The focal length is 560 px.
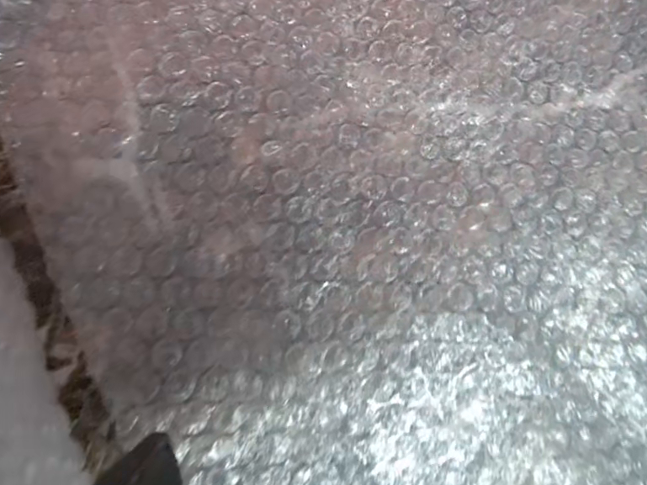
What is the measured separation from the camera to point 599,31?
231mm

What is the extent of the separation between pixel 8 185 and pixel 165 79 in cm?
5.8

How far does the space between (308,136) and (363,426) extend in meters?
0.10

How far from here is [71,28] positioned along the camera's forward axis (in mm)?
215

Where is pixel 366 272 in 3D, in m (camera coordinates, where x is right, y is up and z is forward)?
(0.017, -0.009, 0.213)

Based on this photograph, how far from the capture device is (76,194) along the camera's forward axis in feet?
0.69

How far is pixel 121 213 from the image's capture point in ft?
0.69

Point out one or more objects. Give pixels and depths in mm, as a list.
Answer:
- flat bubble wrap sheet (422, 176): 218 mm

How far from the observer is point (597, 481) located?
0.689ft

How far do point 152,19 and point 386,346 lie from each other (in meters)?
0.14

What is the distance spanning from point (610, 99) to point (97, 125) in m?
0.20

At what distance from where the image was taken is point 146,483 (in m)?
0.10

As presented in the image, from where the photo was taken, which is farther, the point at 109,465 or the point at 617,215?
the point at 617,215

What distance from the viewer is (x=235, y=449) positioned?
0.20m

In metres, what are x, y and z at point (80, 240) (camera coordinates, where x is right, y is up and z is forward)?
(-0.077, 0.003, 0.208)

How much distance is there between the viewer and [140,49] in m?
0.22
